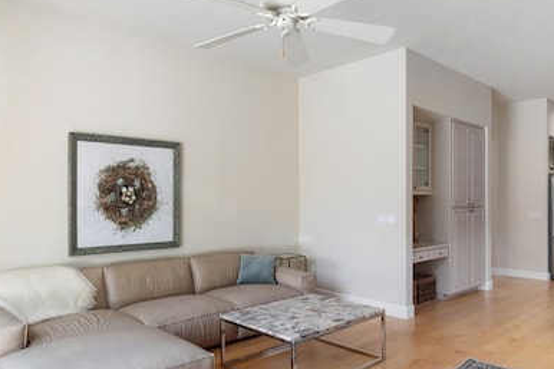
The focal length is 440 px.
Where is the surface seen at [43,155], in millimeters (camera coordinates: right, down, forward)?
(-2002, -238, 3721)

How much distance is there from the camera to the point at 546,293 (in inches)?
238

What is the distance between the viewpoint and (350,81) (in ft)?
17.7

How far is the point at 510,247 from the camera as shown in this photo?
757cm

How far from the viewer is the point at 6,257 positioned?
3.45 metres

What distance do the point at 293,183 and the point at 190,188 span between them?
161cm

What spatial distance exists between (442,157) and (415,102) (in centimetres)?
108

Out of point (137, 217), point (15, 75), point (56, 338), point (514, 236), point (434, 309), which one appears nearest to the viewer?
point (56, 338)

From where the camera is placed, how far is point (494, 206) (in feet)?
25.2

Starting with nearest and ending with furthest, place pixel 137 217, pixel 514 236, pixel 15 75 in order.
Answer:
1. pixel 15 75
2. pixel 137 217
3. pixel 514 236

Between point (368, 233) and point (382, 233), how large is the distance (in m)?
0.19

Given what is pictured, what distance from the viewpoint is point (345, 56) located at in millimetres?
5106

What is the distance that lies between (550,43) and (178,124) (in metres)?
3.95

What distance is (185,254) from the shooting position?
463cm

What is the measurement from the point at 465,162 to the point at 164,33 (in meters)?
4.13

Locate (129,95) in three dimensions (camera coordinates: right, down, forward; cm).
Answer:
(-143, -85, 430)

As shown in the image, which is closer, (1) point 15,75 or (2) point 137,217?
(1) point 15,75

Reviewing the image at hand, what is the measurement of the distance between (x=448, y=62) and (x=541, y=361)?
11.2 ft

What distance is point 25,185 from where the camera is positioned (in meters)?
3.60

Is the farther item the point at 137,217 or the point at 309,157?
the point at 309,157

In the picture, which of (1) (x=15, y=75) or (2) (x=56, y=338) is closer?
(2) (x=56, y=338)

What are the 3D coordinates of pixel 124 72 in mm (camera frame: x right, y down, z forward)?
(-1470, -1057, 4272)

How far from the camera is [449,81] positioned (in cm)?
564
